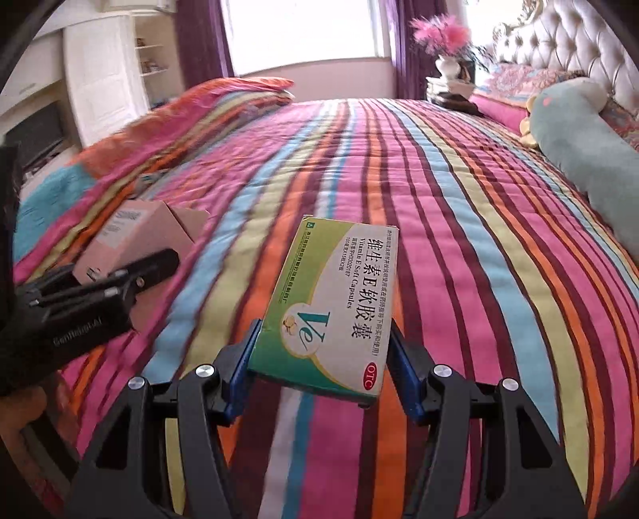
Taking 56 millimetres as the threshold, is the pink box located at [132, 240] beyond it from the camera? Answer: yes
Need the closer of point [132, 211] and point [356, 54] to the camera. Answer: point [132, 211]
Tell me how far it is between the pink box located at [132, 240] and point [356, 54]. I need it in millimetres. A rough figure will do. Don't use digits. Answer: two thousand six hundred sixty-four millimetres
